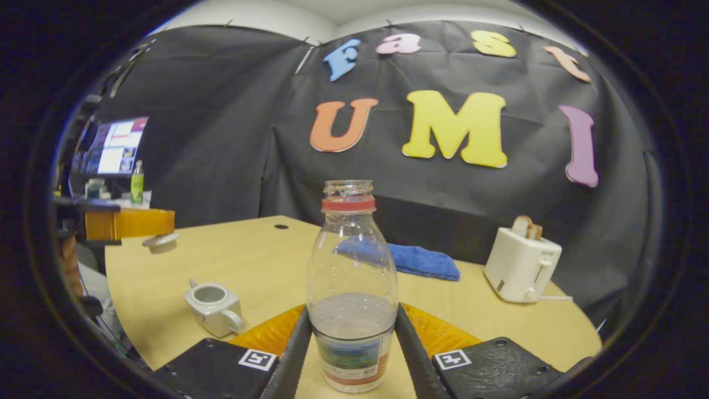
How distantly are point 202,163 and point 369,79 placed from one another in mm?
1002

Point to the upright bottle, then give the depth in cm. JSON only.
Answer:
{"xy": [350, 299], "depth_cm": 10.0}

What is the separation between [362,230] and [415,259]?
18.53 inches

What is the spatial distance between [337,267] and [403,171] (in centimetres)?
63.9

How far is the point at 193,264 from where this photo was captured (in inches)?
13.64

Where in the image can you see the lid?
[161,241]

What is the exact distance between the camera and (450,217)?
59.6 centimetres

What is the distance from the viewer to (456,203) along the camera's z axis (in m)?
0.587

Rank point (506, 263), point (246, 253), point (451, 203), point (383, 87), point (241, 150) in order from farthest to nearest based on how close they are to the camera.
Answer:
point (241, 150)
point (383, 87)
point (451, 203)
point (246, 253)
point (506, 263)

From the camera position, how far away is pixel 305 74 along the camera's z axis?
1.153 metres

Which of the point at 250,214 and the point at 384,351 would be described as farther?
the point at 250,214

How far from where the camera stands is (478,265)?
546mm

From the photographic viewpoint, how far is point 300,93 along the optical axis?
111.0 cm

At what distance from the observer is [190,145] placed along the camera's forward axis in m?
0.853

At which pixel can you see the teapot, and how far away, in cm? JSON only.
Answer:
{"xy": [213, 306], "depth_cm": 16.4}

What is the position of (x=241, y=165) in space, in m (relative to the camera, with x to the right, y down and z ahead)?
(-0.643, -0.232, 1.041)

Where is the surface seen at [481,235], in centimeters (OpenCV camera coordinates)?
(39.5, 11.9, 54.4)

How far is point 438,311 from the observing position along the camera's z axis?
0.299 m

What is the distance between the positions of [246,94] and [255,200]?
2.518ft

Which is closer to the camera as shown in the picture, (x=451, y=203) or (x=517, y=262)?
(x=517, y=262)
